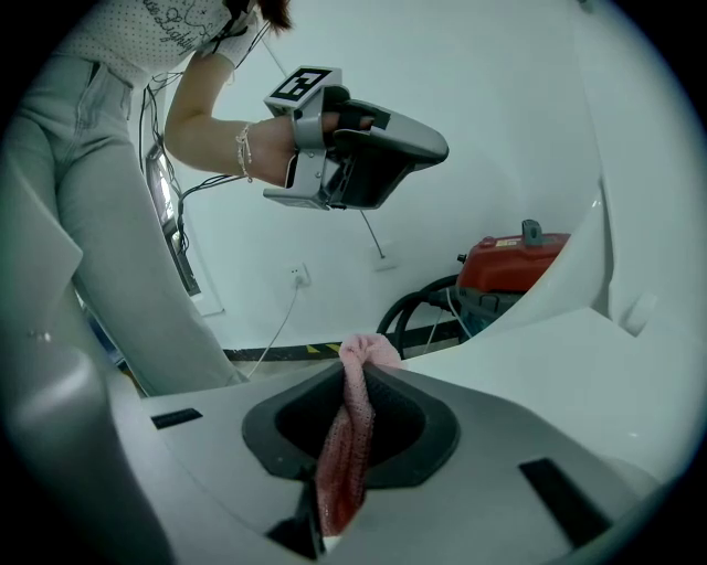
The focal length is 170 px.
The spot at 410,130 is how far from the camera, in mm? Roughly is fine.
about 125 mm
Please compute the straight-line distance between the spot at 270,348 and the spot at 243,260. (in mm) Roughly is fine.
about 500 mm
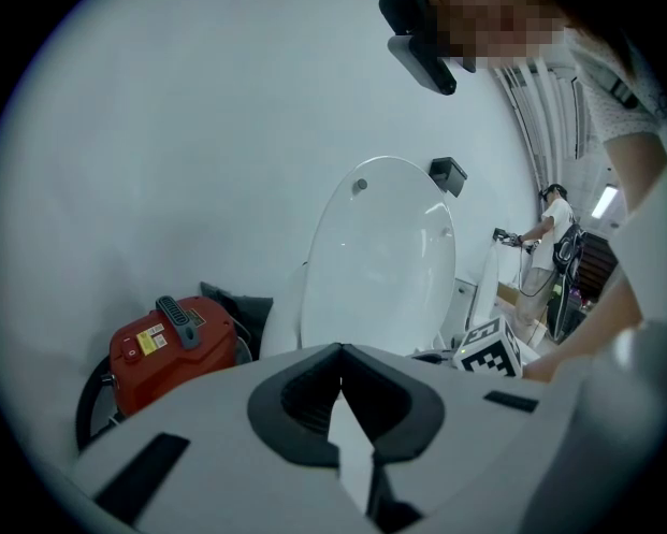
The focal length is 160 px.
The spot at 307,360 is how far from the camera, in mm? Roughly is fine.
about 79 mm
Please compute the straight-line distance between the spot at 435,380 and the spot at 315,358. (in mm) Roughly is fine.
about 60 mm
